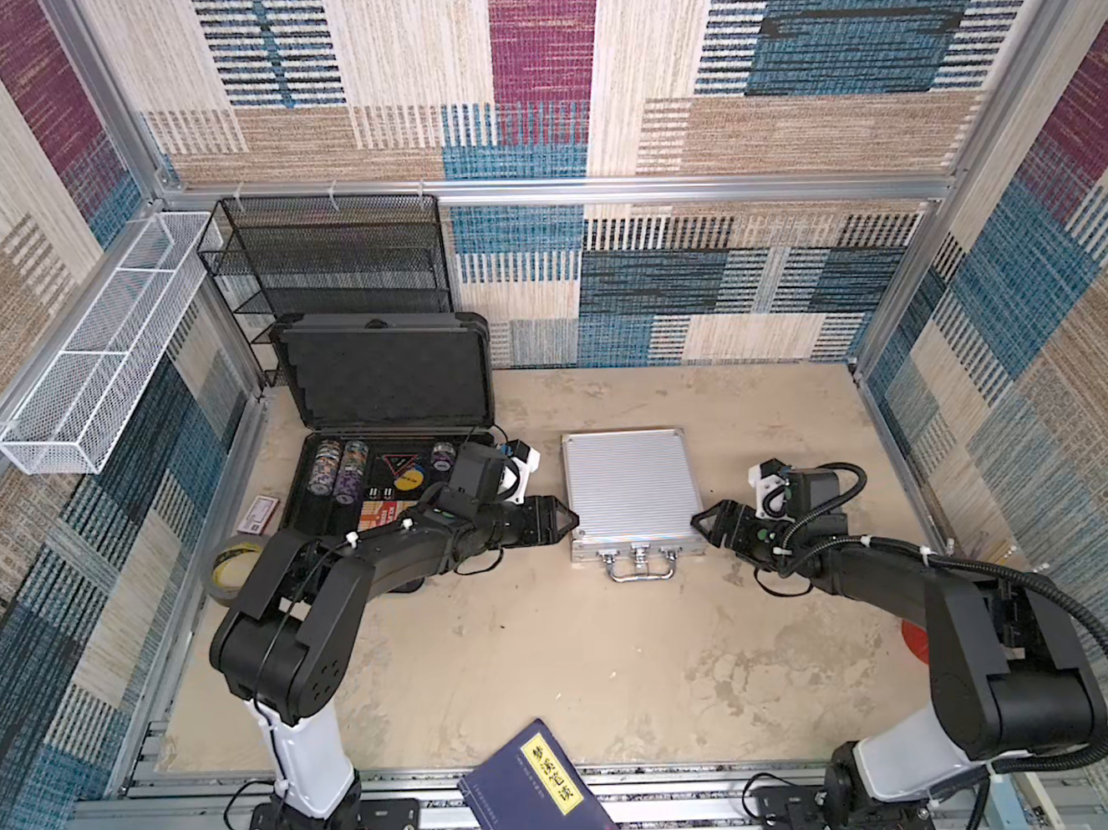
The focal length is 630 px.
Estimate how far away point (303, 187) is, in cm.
94.7
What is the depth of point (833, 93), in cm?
87.1
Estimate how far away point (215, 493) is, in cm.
111.8
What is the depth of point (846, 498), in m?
0.76
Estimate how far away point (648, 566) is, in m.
0.95
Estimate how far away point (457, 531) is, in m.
0.70
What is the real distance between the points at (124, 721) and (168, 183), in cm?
76.7
